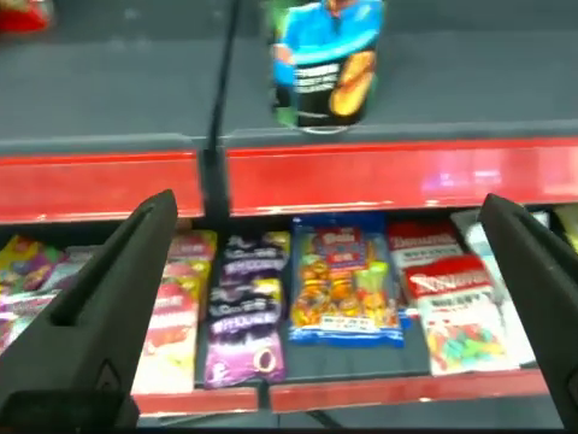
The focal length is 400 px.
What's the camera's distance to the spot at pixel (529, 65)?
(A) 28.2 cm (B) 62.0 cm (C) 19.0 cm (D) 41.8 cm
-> A
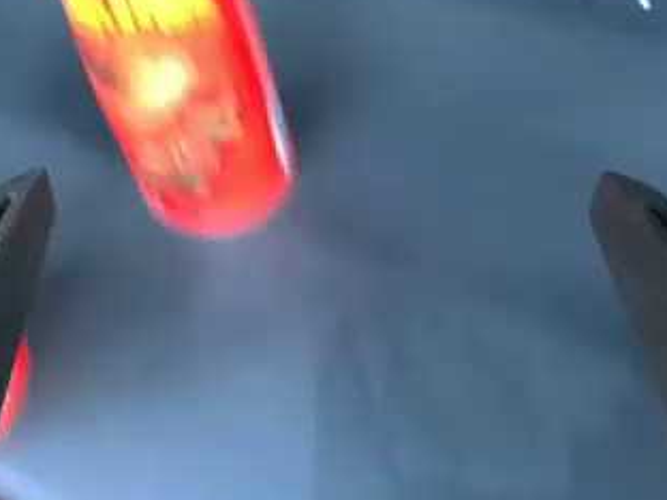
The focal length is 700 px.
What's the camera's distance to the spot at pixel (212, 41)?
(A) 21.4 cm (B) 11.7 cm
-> A
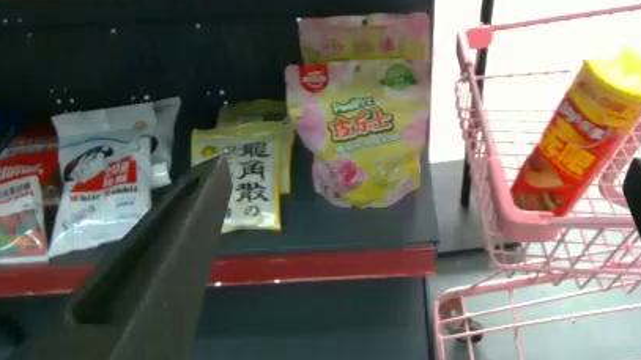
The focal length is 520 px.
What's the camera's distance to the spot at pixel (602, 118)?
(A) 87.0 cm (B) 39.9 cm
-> B
